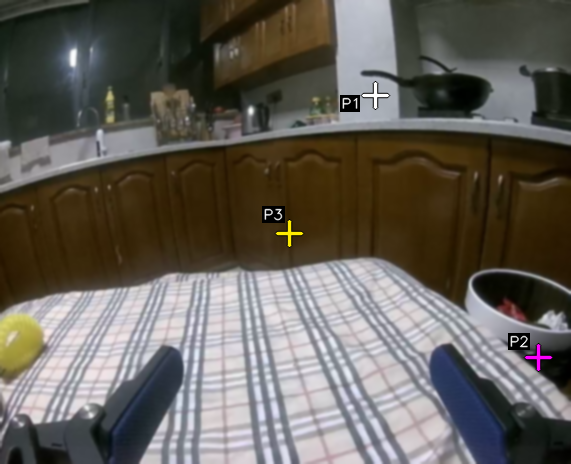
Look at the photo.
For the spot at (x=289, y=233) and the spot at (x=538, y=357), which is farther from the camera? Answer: the spot at (x=289, y=233)
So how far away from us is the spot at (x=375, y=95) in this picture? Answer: approx. 119.9 cm
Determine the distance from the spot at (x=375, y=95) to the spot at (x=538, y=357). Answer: approx. 122.6 cm
